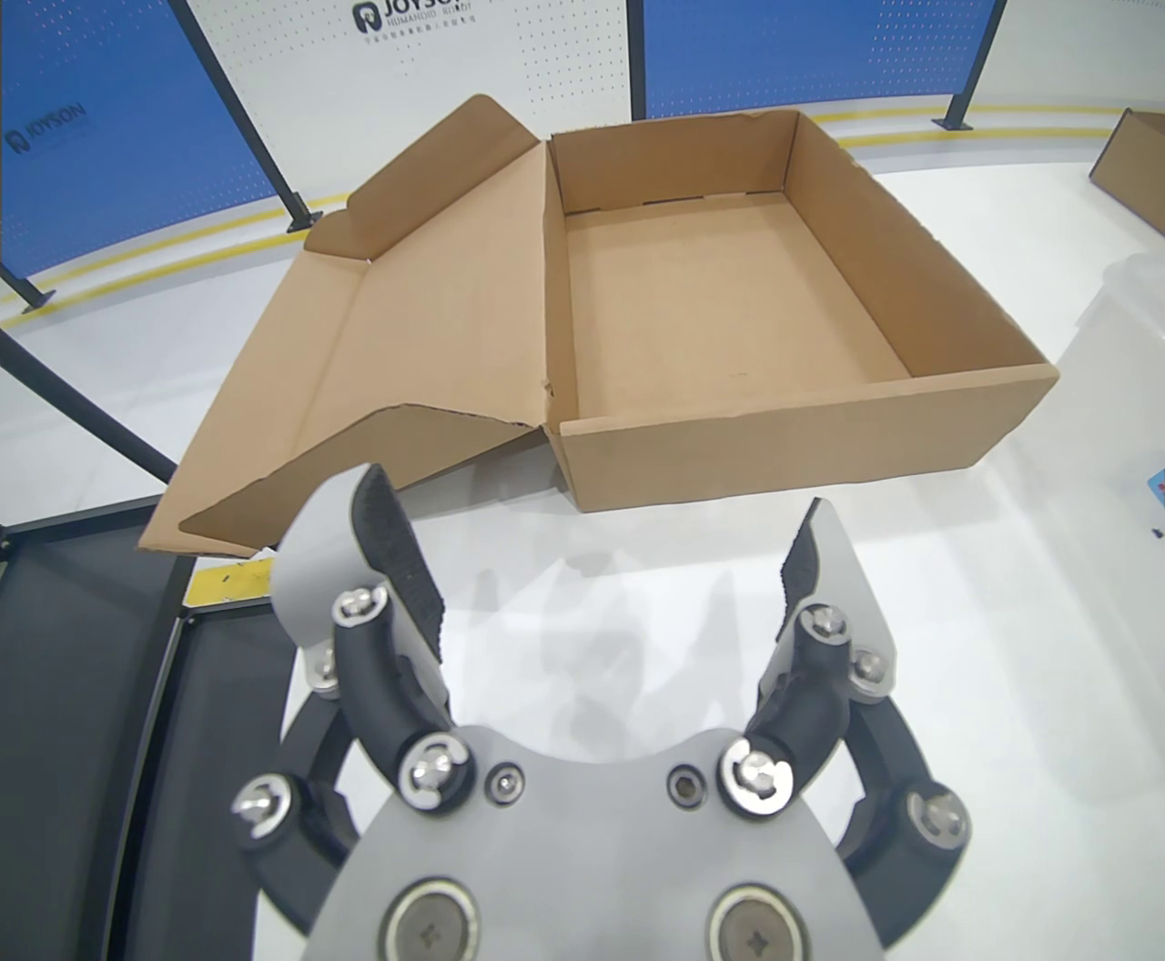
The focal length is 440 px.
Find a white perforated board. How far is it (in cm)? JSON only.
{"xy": [338, 85], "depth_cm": 130.1}
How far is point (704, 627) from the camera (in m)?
0.195
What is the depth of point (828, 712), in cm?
6.8
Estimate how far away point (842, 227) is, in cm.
30.0
